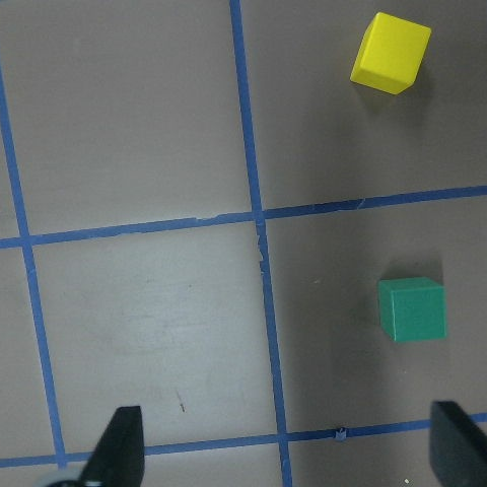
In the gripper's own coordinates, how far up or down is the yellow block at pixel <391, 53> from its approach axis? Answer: Up: 0.193 m.
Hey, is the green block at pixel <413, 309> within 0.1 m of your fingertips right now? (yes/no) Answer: No.
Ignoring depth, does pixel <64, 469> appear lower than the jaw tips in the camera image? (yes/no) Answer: Yes.
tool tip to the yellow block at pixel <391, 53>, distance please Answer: 0.346 m.
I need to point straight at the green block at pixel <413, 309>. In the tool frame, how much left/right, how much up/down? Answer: Right: 0.136 m and down: 0.031 m.
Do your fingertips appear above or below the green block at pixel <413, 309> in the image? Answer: Below.
